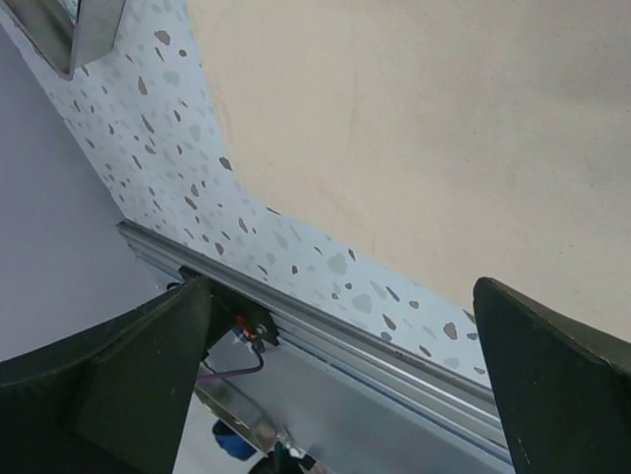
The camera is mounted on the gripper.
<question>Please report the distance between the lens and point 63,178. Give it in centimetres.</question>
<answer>73.8</answer>
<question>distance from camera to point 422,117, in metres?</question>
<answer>0.234</answer>
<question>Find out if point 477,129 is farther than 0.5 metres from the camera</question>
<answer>no</answer>
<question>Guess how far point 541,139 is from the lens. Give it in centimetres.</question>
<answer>19.7</answer>
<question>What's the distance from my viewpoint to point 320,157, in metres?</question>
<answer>0.312</answer>
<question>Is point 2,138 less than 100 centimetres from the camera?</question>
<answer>yes</answer>
